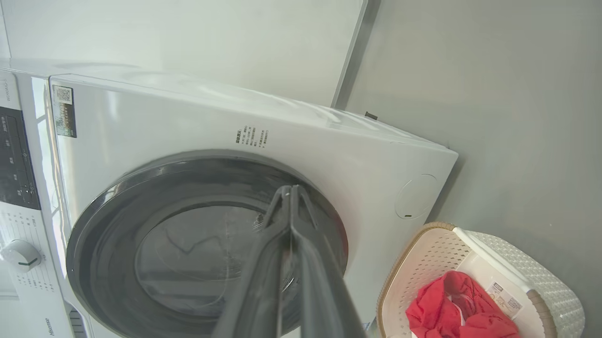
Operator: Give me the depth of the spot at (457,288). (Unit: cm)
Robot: 43.8 centimetres.
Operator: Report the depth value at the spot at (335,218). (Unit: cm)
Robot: 43.6 centimetres.
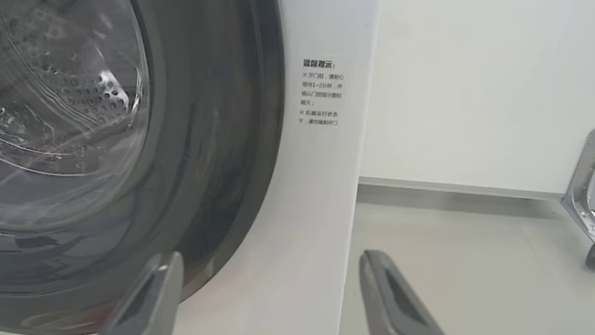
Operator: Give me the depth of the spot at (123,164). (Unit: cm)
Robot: 37.3 centimetres.
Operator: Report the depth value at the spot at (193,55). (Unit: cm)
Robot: 32.1 centimetres.
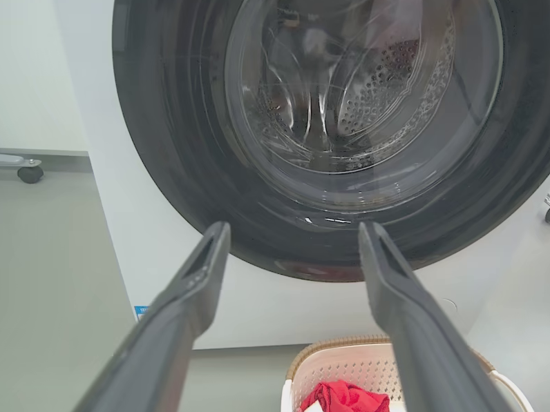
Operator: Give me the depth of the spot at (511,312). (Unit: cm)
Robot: 72.8 centimetres.
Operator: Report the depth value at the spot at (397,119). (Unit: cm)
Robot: 41.8 centimetres.
